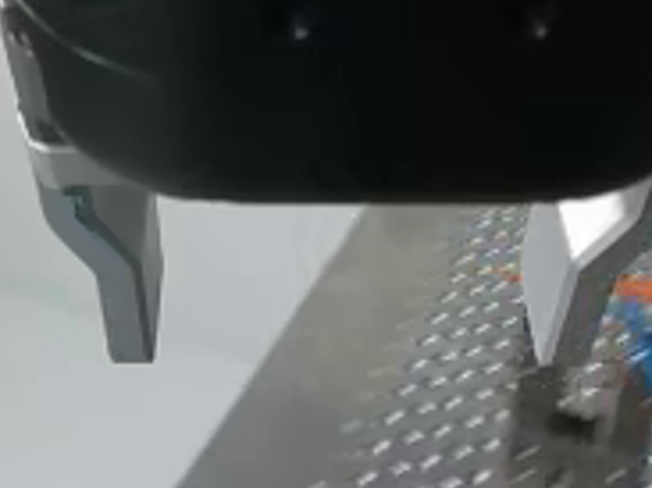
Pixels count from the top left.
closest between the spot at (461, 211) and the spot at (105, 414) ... spot at (461, 211)
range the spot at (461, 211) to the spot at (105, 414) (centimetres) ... 101
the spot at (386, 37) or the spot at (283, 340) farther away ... spot at (283, 340)
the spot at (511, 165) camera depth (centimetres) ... 9
